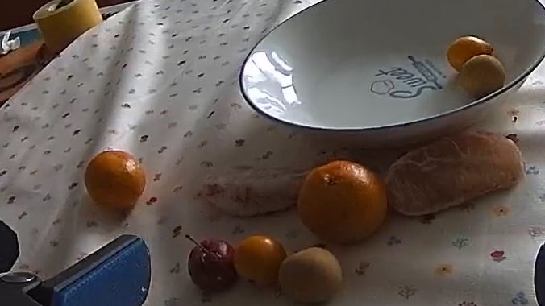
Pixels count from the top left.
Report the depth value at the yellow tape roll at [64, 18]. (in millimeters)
Approximately 652 millimeters.
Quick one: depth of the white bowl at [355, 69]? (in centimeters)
Approximately 43.5 centimeters.
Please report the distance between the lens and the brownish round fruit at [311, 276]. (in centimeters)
Approximately 25.9 centimeters.
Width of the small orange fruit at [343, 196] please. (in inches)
Approximately 1.7 inches.
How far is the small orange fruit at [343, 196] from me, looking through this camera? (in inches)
Approximately 11.2 inches.
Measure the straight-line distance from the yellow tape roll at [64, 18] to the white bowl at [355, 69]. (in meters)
Approximately 0.406 meters.
